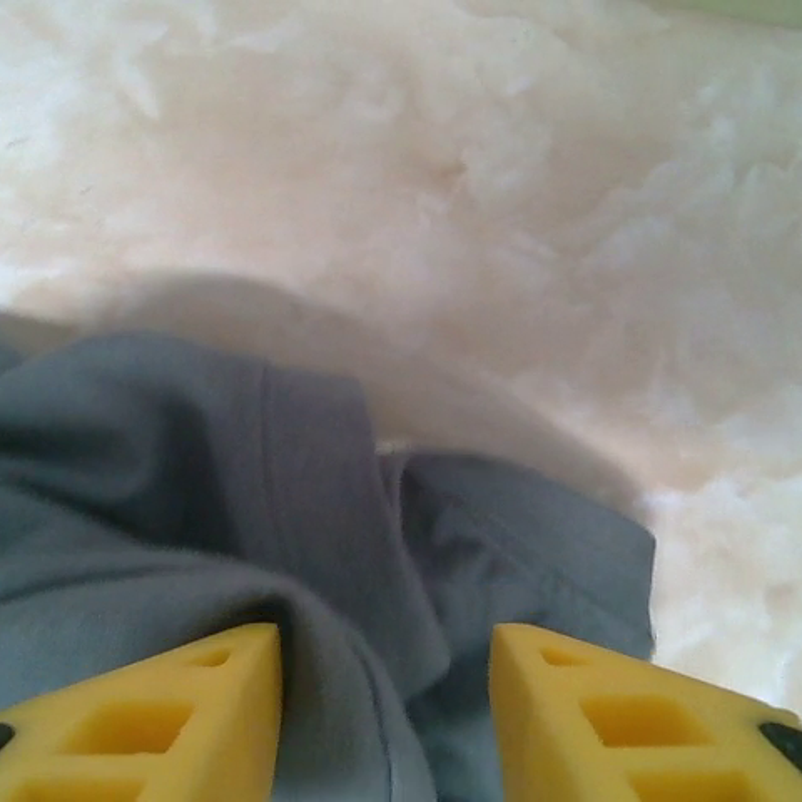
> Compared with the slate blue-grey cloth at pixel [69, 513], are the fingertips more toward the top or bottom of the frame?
bottom
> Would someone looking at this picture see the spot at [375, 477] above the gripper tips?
yes
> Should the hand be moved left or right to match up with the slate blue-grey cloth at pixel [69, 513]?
left
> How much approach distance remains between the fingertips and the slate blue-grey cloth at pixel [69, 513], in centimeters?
5.3
